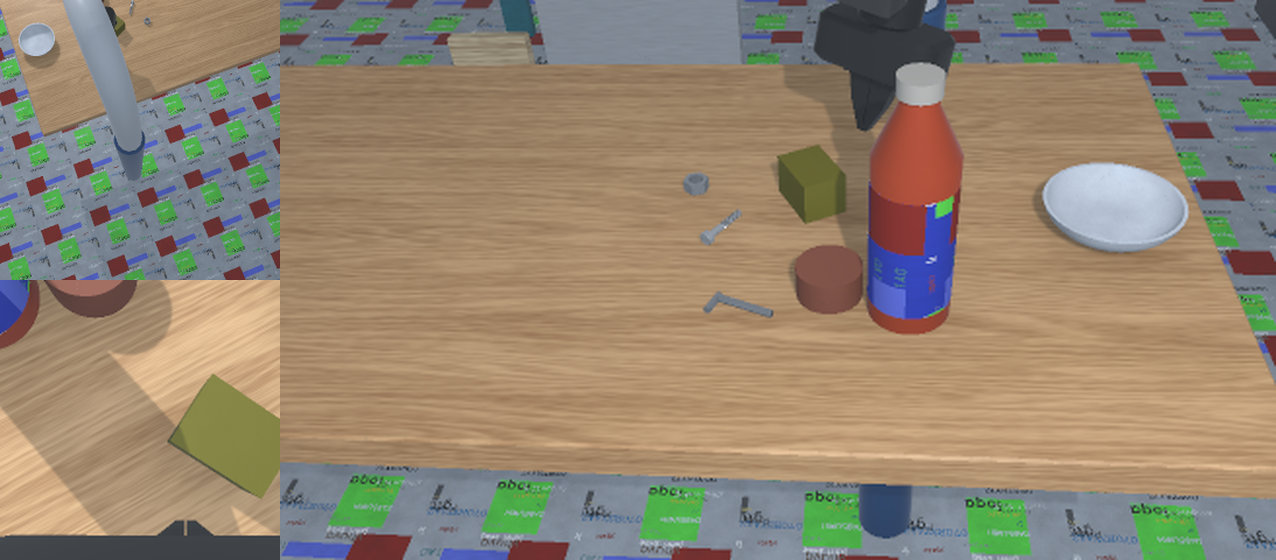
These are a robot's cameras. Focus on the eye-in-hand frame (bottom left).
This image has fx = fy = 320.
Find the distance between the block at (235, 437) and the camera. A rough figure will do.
About 15 cm.
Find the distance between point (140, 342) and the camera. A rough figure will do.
About 19 cm.
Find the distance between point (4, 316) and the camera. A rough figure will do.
About 17 cm.
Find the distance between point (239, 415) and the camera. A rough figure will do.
About 15 cm.
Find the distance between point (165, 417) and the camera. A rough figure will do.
About 18 cm.
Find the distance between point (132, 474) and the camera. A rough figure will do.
About 18 cm.
